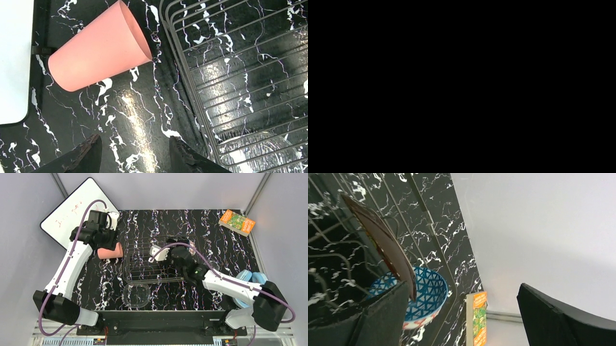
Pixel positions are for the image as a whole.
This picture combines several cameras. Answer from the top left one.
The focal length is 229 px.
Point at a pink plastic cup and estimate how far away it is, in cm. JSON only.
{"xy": [100, 49], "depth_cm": 28.3}
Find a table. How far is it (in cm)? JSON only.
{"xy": [125, 119], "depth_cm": 37.7}
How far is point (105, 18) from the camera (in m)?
0.276
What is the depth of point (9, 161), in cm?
41.7
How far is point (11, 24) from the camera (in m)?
0.317
